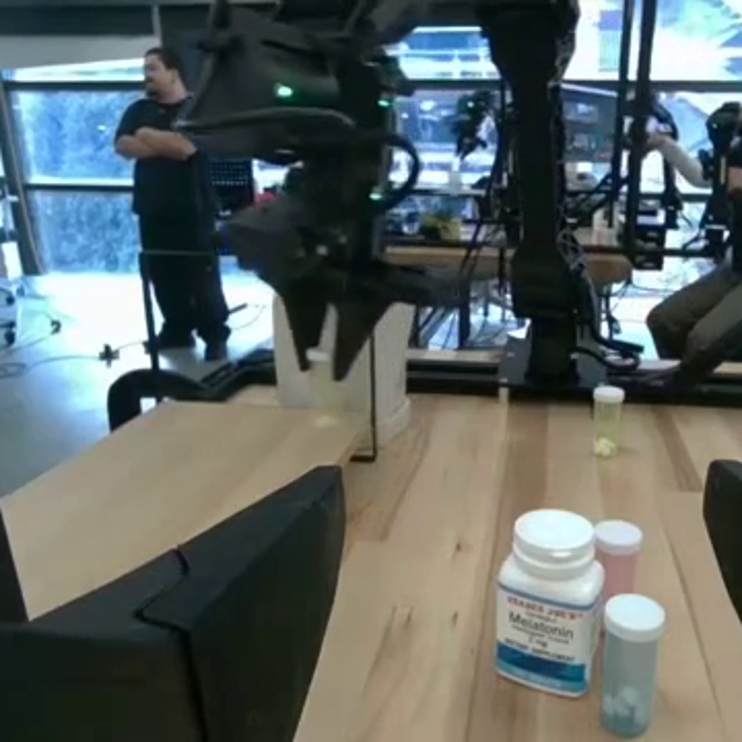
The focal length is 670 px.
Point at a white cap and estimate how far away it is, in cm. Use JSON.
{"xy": [633, 615], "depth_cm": 29.7}
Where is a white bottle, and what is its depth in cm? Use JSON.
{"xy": [551, 574], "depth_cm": 31.2}
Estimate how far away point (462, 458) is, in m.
0.609
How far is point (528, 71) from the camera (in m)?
0.613
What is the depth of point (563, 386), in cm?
75.4
